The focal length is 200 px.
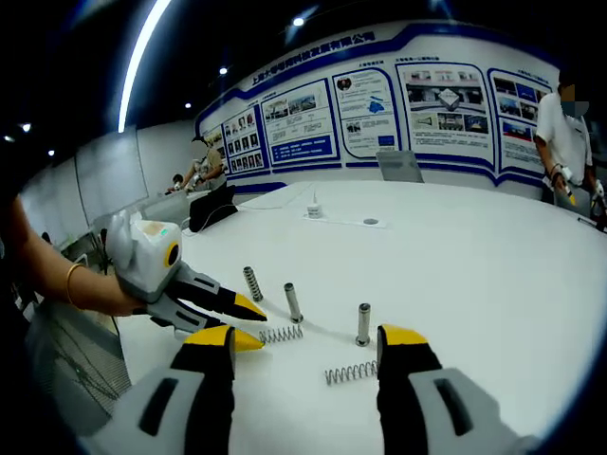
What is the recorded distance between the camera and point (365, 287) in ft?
0.928

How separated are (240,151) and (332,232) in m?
3.416

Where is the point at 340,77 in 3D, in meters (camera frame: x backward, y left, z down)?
(-1.763, -0.382, -1.828)

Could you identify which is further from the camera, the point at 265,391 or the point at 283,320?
the point at 283,320

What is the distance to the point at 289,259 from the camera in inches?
15.64

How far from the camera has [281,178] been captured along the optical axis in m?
3.033

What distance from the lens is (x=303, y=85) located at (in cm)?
206.5

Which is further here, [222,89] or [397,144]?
[222,89]

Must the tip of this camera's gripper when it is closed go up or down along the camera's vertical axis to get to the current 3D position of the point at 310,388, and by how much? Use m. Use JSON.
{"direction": "down", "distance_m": 0.089}

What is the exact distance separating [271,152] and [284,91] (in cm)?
98.0

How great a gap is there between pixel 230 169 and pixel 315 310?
400.6cm

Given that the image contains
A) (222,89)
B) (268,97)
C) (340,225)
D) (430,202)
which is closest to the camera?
(340,225)

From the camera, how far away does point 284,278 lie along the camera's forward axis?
340 mm

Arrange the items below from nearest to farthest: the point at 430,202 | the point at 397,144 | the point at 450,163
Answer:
1. the point at 430,202
2. the point at 450,163
3. the point at 397,144

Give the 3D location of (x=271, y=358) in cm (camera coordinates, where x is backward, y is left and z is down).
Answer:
(-19.2, 4.0, 14.1)

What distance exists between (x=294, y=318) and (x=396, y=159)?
1.456m

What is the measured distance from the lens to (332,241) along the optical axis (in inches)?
17.36

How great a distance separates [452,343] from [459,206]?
55.4cm

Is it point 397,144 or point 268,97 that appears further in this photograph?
point 268,97

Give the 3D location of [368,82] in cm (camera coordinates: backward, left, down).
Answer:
(-162.9, -66.6, -164.8)

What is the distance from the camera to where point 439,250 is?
329mm

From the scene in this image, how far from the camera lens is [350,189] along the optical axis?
0.913 m

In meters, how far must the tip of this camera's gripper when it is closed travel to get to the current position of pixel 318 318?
0.129

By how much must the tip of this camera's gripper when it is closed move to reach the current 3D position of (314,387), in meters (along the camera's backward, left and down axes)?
(-0.028, -0.003, 0.088)

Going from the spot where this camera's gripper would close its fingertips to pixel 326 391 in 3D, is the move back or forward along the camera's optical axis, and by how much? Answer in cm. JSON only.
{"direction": "forward", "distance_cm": 2.2}

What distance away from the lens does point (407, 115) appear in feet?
5.201

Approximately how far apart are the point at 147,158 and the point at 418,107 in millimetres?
5044
